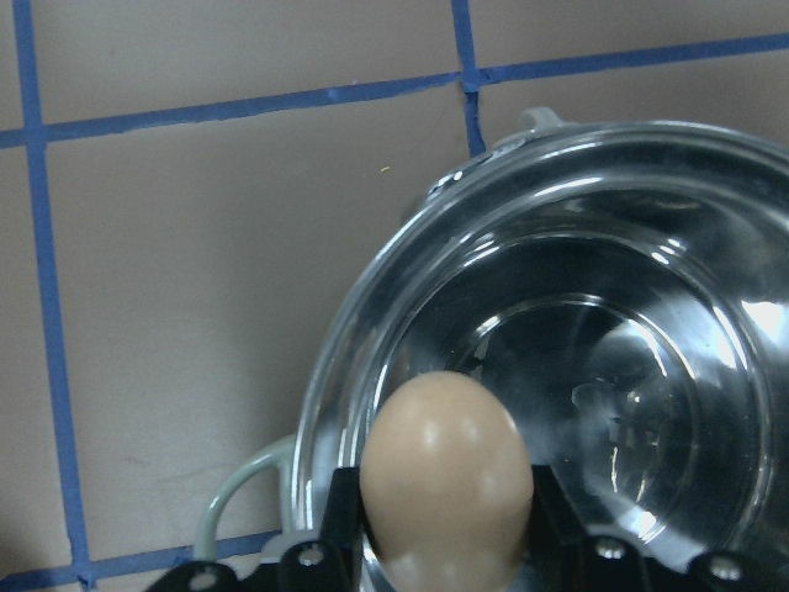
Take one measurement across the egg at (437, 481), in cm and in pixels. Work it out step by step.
Actual span: about 4.3 cm
Endpoints: (360, 481), (531, 481)
Apparent span = 531 - 360 = 171 px
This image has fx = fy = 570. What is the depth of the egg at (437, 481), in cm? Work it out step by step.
Depth = focal length * actual span / apparent span = 570 * 4.3 / 171 = 14.3 cm
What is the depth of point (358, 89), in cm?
32.4
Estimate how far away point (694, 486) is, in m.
0.275
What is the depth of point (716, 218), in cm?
22.3
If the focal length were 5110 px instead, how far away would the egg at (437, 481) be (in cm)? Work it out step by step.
Depth = focal length * actual span / apparent span = 5110 * 4.3 / 171 = 128.5 cm
